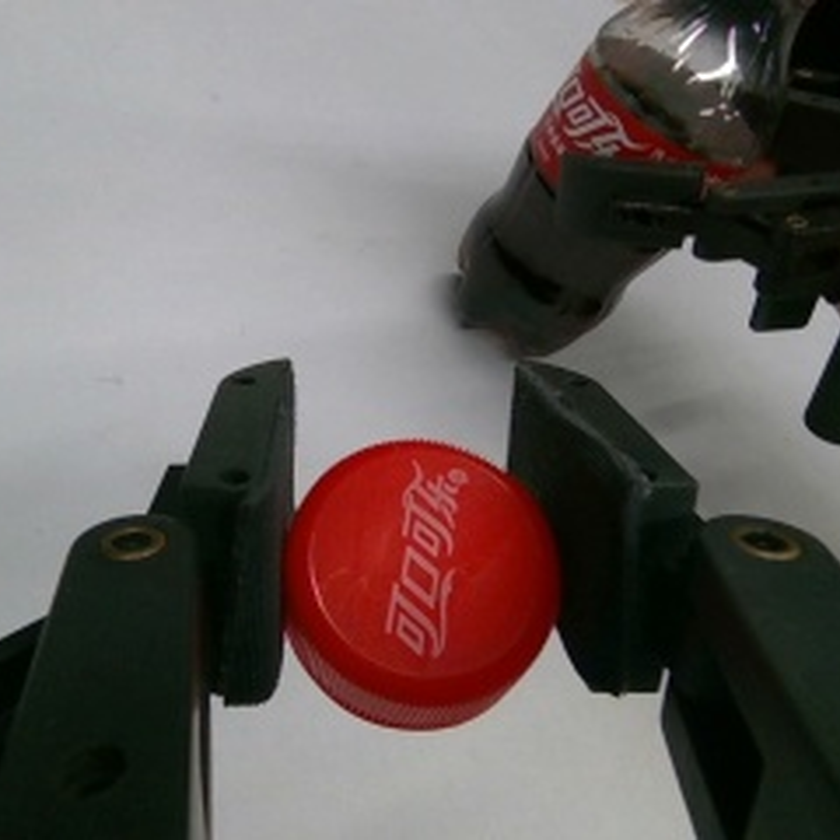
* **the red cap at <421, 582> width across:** 3.1 cm.
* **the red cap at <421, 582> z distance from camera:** 8.4 cm.
